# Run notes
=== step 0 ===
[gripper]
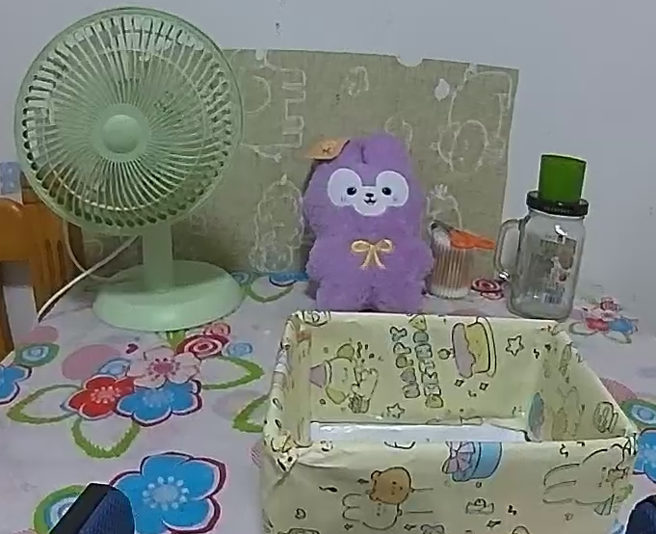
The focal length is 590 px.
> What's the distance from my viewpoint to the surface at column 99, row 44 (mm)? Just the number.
474
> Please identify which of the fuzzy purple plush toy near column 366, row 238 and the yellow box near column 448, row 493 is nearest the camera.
yellow box
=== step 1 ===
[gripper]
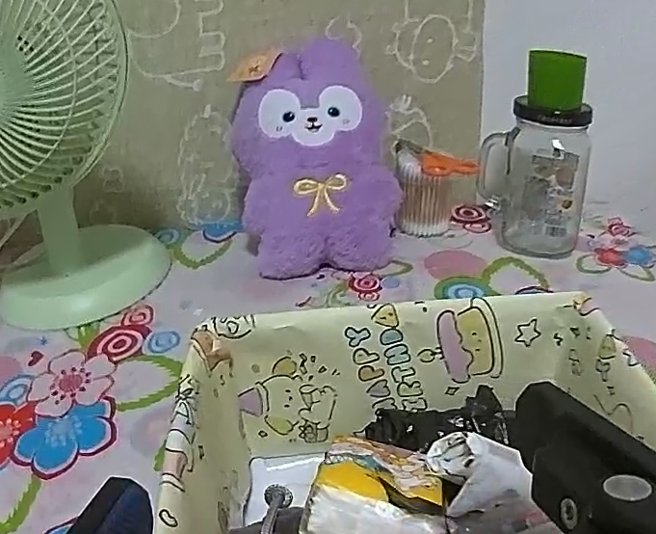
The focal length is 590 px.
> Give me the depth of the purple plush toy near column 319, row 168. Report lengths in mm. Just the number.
491
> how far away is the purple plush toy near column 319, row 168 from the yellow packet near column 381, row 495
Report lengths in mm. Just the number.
344
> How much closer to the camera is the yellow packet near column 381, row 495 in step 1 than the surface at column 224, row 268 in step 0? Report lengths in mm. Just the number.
596
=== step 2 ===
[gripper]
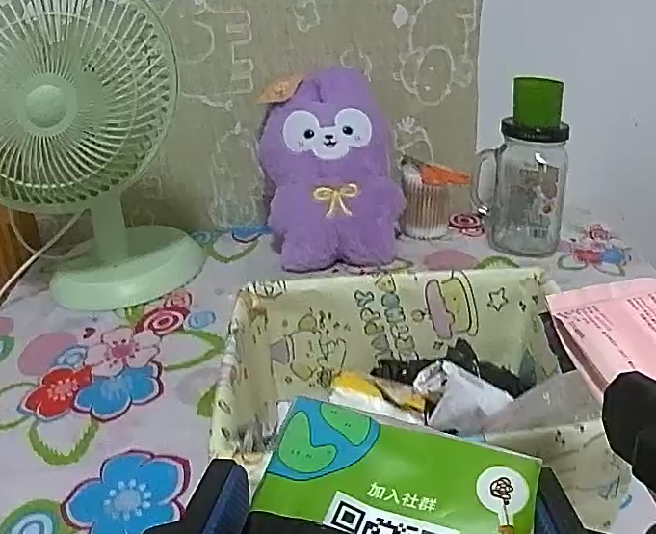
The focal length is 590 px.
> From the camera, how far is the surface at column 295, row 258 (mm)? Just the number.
595
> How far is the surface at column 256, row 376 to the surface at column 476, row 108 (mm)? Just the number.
485
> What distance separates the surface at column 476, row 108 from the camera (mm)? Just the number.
683
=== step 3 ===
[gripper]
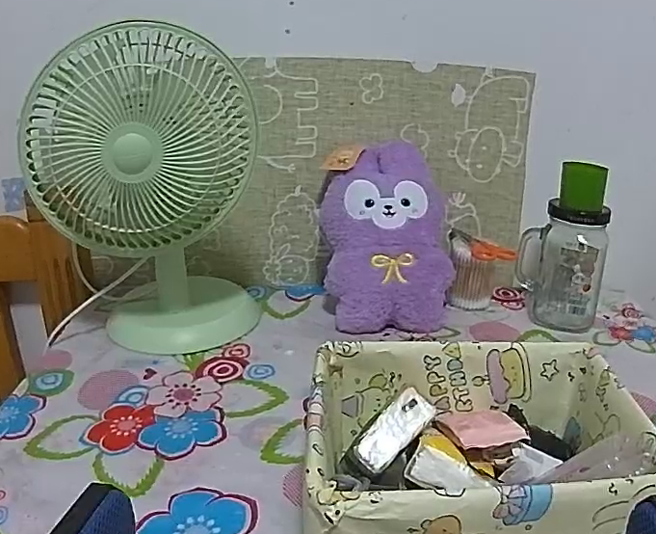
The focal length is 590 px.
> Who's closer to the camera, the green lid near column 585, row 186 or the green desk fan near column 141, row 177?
green desk fan
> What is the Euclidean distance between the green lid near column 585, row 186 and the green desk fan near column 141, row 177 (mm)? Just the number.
441
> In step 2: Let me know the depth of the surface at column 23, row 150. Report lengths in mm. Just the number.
437
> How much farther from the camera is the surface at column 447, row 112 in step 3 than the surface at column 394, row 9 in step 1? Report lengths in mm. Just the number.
143
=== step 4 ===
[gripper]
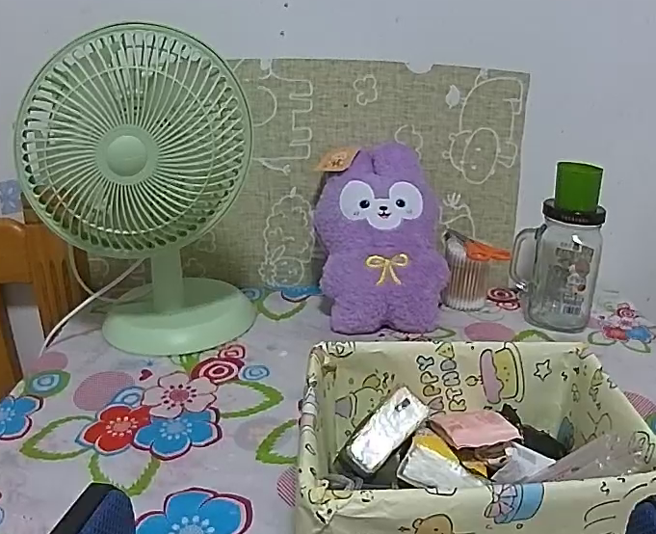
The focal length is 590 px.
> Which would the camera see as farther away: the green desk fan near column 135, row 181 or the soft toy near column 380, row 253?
soft toy
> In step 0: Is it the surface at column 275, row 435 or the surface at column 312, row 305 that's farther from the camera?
surface at column 312, row 305
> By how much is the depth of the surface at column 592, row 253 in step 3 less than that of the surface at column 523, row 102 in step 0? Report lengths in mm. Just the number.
113
